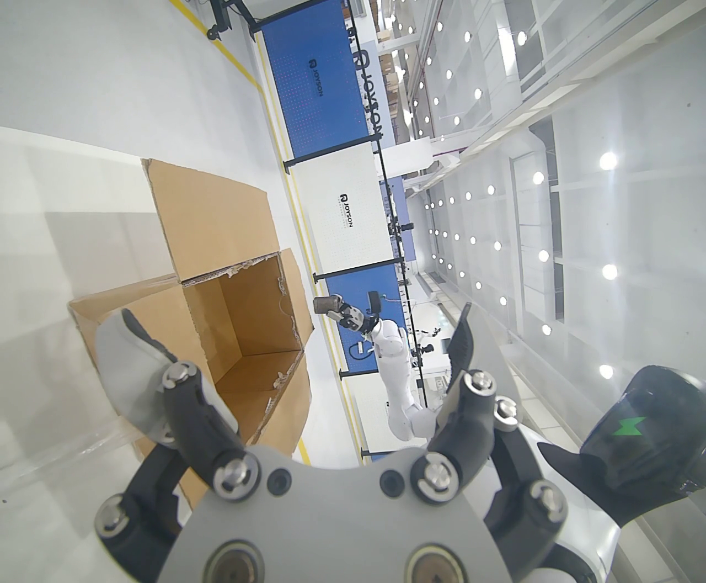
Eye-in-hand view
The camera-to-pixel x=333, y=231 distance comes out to 3.19 m.
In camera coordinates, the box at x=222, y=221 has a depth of 0.34 m.
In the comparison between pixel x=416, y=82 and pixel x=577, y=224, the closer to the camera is pixel x=577, y=224.
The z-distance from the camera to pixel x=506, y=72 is 4.33 m.
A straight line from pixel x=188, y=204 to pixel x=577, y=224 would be 5.67 m long.
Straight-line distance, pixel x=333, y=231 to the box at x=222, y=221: 2.93 m.
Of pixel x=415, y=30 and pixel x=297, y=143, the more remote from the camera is pixel x=415, y=30.
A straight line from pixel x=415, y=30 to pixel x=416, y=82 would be 1.16 m long.
